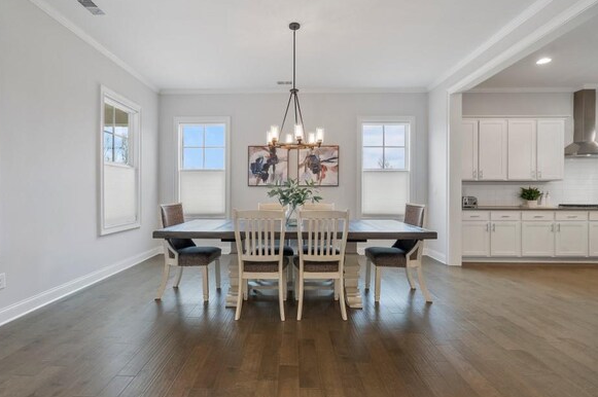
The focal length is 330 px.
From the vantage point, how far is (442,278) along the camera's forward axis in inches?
172

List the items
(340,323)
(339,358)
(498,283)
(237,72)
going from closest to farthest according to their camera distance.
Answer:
(339,358) < (340,323) < (498,283) < (237,72)

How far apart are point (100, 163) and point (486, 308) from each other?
4.58 meters

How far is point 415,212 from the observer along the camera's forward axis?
377cm

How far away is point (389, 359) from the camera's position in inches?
87.5

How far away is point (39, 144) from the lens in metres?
3.09

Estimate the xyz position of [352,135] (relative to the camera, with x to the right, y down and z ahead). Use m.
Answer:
(0.94, -1.12, 5.92)

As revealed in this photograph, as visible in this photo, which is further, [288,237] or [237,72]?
[237,72]

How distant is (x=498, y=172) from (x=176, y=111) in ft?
18.1

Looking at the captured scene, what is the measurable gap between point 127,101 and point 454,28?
433 cm

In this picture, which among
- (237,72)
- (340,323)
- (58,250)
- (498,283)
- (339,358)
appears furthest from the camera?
(237,72)

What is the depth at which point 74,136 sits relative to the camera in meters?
3.61

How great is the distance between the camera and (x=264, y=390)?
1847mm

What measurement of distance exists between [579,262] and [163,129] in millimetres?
7178

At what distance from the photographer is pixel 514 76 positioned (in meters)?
5.09

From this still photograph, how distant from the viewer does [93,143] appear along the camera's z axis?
3967 millimetres

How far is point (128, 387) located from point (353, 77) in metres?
4.90

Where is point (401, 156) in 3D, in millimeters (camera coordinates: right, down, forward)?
(1830, -746, 6016)

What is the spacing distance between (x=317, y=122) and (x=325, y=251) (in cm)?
324

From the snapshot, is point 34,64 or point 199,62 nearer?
point 34,64

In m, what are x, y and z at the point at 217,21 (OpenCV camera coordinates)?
(-0.86, -1.87, 3.47)

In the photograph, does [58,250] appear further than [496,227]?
No

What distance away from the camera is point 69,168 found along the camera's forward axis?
352 cm
